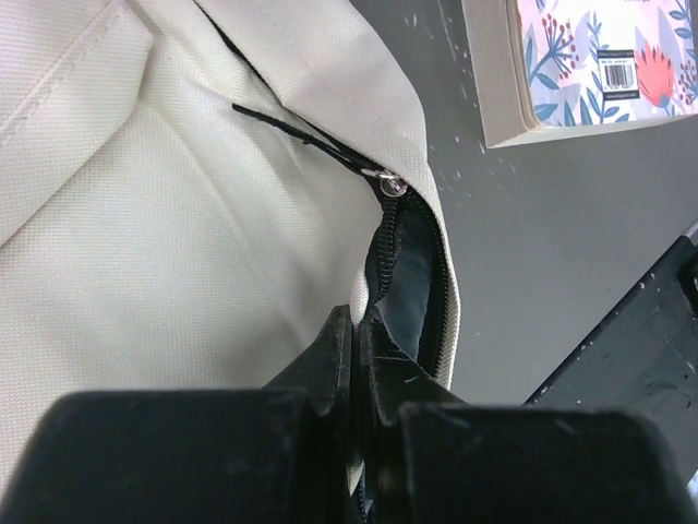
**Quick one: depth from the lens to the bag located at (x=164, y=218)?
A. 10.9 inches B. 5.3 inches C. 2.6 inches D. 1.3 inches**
B

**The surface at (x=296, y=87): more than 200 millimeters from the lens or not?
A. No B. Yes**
A

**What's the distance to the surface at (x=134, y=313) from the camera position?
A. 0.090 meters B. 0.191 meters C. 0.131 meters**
C

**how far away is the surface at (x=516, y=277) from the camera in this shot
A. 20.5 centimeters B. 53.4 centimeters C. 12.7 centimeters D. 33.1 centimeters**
A

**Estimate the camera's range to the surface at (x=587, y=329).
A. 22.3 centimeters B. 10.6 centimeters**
A

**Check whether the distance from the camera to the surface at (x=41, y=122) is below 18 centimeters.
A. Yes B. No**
A

